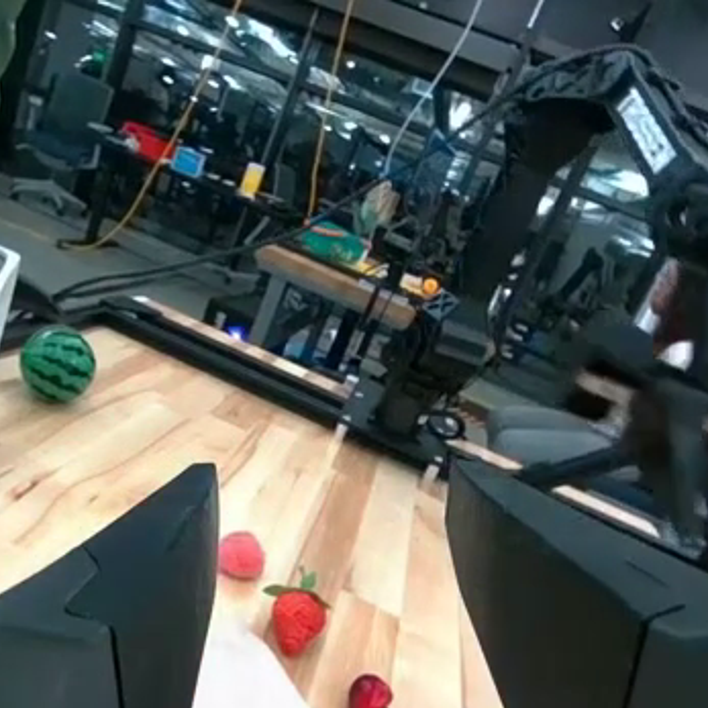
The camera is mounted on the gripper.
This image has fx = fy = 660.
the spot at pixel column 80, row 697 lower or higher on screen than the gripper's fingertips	lower
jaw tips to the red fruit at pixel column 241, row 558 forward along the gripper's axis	26 cm
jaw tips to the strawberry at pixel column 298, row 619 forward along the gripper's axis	21 cm
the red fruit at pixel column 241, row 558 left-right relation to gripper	left
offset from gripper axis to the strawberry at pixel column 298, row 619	right by 1 cm, down by 21 cm
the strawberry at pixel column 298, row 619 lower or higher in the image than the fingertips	lower
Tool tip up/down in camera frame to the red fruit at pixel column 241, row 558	down
